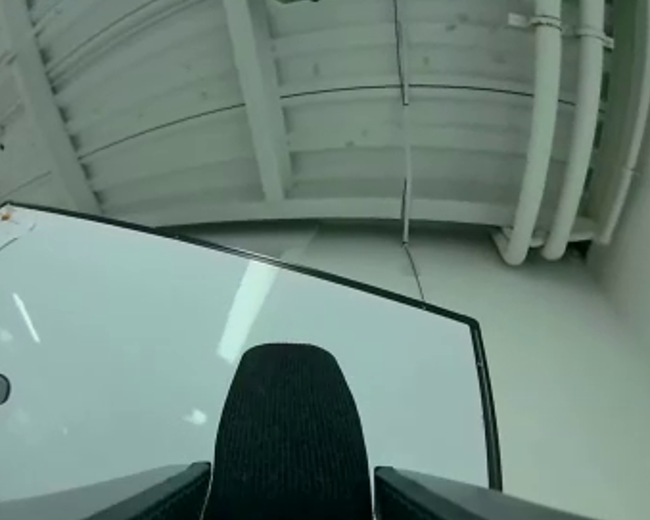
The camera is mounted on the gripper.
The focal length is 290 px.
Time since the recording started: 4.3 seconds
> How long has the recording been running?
4.3 seconds
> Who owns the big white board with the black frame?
Can't tell from the photo.
> Which is more close to camera, the whiteboard located at (140, 332) or the spot located at (290, 448)?
The spot located at (290, 448)
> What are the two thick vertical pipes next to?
The two pipes are next to the wall on the right, just below the ceiling.
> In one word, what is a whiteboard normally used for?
Writing
> Could you estimate how far point (286, 496) is from the camera, in centimetres? Spell it out.
Eight centimetres
